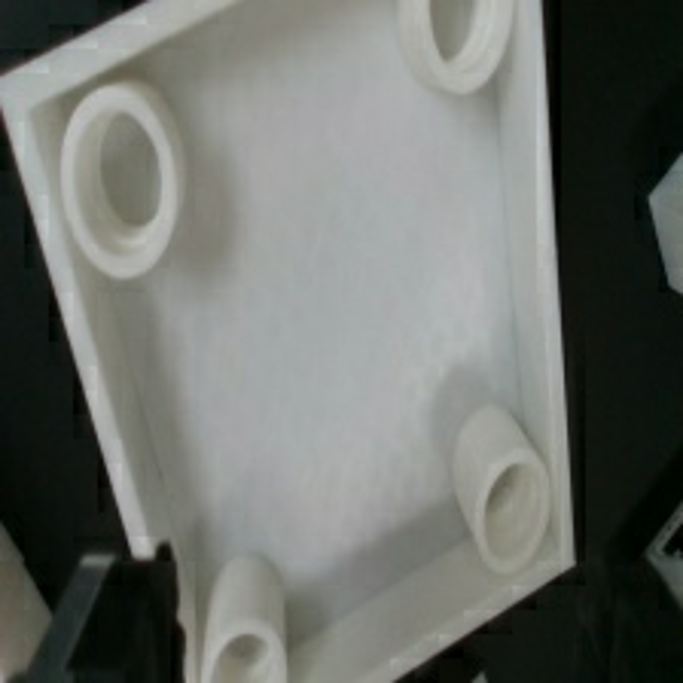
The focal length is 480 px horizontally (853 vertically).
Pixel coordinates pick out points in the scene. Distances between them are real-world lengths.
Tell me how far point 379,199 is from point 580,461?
0.425 ft

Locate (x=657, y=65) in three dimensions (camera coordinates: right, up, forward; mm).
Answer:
(133, 65, 206)

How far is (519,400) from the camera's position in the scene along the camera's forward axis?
0.220 m

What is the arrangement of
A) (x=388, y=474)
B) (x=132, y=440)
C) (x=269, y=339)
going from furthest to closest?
(x=388, y=474), (x=269, y=339), (x=132, y=440)

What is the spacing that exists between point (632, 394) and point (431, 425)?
0.342 ft

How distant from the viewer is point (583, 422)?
23.3 cm

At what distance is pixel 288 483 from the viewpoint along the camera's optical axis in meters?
0.206

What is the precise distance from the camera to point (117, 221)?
0.553 ft

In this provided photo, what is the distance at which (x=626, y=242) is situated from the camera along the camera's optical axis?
220 mm

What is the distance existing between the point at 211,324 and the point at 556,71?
150mm

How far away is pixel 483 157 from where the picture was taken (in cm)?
19.5

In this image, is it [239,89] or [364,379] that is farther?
[364,379]

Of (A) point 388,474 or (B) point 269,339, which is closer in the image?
(B) point 269,339

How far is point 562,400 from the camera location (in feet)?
0.639

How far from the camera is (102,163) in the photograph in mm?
167

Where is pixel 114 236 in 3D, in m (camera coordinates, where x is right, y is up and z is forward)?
(-0.077, 0.019, 0.160)

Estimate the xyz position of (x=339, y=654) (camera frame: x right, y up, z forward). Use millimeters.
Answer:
(-3, -80, 215)

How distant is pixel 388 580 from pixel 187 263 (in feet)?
0.397

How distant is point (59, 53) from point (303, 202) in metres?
0.082

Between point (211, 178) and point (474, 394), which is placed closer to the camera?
point (211, 178)

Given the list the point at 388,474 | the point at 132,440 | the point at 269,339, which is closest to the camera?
the point at 132,440

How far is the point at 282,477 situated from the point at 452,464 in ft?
0.254

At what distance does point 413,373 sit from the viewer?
0.682ft
